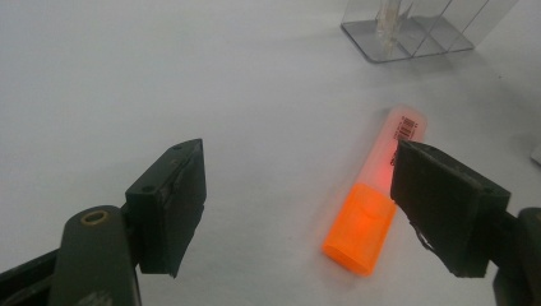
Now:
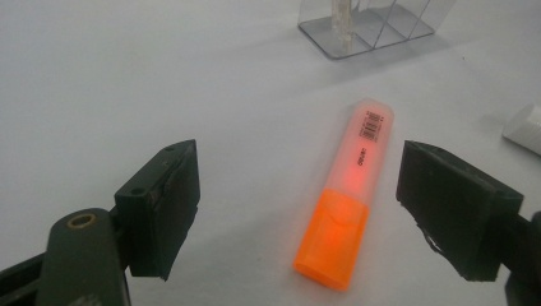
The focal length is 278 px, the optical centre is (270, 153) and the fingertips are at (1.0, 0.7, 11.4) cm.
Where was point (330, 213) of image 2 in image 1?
[361, 204]
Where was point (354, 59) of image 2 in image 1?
[392, 64]
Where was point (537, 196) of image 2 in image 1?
out of view
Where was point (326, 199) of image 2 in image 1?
[357, 192]
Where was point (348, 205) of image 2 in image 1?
[378, 199]
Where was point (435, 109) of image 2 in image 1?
[467, 122]
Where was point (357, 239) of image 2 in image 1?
[385, 230]
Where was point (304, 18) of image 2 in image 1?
[348, 19]
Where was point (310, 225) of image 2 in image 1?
[341, 212]
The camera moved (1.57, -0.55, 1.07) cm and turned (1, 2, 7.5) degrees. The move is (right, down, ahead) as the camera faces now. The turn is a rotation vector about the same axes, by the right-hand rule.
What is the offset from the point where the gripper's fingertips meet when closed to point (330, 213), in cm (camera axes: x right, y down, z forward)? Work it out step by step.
In image 1: (361, 204)
Lens distortion: small
With the camera's turn undone = (361, 204) rotated by (-1, -2, -7.5) degrees = (357, 197)
Parallax in x = 357 - 330 = 27 px
Pixels from centre = 357 - 270 = 87 px
Depth = (focal length * move right - pixels from centre * move ahead) / parallax = (278 * 1.57 - 87 * 1.07) / 27 = (436.46 - 93.09) / 27 = 343.37 / 27 = 12.7 cm
Right of the camera = (x - centre x) * depth / focal length = (330 - 270) * 12.7 / 278 = 2.7 cm
Down from the camera = (y - centre y) * depth / focal length = (213 - 153) * 12.7 / 278 = 2.7 cm
From the fingertips = (right, down, depth) - fingertips = (2.7, 2.7, 12.7) - (1.0, 0.7, 11.4) = (1.7, 2.0, 1.3) cm
Between the fingers? no
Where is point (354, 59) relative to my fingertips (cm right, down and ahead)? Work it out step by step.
In image 1: (392, 64)
Lens distortion: small
With the camera's turn undone = (392, 64) rotated by (-1, -2, -7.5) degrees = (368, 56)
Parallax in x = 368 - 354 = 14 px
Pixels from centre = 368 - 270 = 98 px
Depth = (focal length * move right - pixels from centre * move ahead) / parallax = (278 * 1.57 - 98 * 1.07) / 14 = (436.46 - 104.86) / 14 = 331.6 / 14 = 23.7 cm
Right of the camera = (x - centre x) * depth / focal length = (354 - 270) * 23.7 / 278 = 7.2 cm
Down from the camera = (y - centre y) * depth / focal length = (59 - 153) * 23.7 / 278 = -8.0 cm
From the fingertips = (right, down, depth) - fingertips = (7.2, -8.0, 23.7) - (1.0, 0.7, 11.4) = (6.2, -8.7, 12.3) cm
Between the fingers? no
